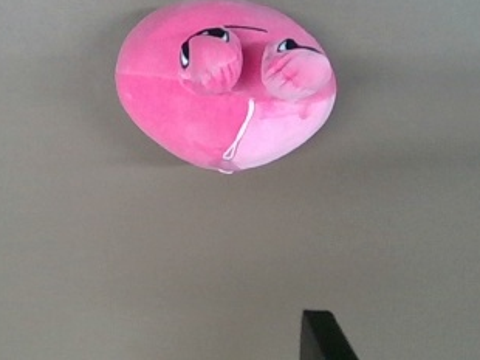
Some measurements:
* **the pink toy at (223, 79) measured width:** 0.170 metres
